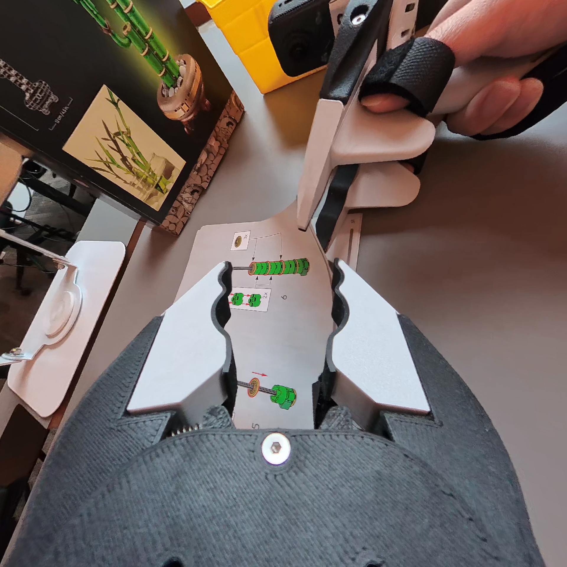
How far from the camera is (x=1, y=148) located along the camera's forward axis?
21.2 centimetres

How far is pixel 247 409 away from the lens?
17.3cm

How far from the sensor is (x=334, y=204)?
0.583 ft

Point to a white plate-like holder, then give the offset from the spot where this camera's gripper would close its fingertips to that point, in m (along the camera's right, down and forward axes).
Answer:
[61,322], offset (-0.289, 0.065, 0.158)

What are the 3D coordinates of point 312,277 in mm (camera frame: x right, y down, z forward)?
(23, -5, 189)

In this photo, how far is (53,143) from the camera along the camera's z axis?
0.18m

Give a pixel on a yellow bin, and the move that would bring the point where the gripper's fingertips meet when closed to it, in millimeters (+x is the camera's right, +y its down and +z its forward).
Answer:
(257,46), offset (-26, -235, 97)

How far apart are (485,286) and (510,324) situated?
24mm

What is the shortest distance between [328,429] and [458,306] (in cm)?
12.9

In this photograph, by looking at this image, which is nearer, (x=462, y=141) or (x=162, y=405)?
(x=162, y=405)

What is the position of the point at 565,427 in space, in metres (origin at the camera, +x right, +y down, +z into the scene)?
(0.130, 0.066, 0.109)

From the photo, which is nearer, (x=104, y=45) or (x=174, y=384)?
(x=174, y=384)

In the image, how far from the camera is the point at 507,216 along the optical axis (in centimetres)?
14.7

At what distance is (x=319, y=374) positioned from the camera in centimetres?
16.2

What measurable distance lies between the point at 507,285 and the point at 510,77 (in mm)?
105

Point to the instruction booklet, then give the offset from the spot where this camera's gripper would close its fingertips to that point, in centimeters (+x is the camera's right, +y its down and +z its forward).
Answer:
[285,331], offset (0.2, 5.1, 3.1)

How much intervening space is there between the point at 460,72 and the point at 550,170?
8.5cm

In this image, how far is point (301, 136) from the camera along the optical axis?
249mm

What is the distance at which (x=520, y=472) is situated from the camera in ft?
0.36
